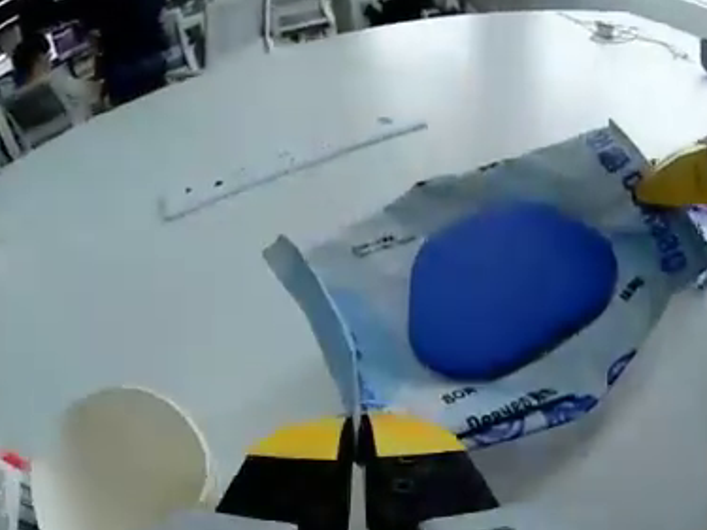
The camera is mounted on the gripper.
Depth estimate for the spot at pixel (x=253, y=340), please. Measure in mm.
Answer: The depth is 236 mm.
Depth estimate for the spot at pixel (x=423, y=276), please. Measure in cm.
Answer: Estimated at 16.9 cm.
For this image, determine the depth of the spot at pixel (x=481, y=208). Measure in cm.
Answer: Depth: 18.5 cm.
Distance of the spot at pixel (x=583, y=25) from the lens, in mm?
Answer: Depth: 847 mm.
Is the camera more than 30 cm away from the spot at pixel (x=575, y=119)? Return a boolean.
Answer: True
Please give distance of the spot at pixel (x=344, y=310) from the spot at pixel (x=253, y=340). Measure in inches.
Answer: Around 4.0 in.
